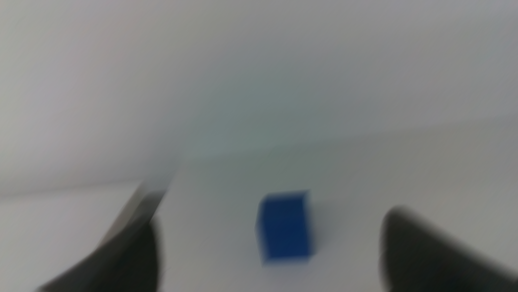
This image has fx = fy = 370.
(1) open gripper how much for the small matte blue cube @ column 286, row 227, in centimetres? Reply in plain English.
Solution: About 5.1 cm, judging by the image.
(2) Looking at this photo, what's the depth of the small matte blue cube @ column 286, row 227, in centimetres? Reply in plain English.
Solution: Approximately 37.2 cm.
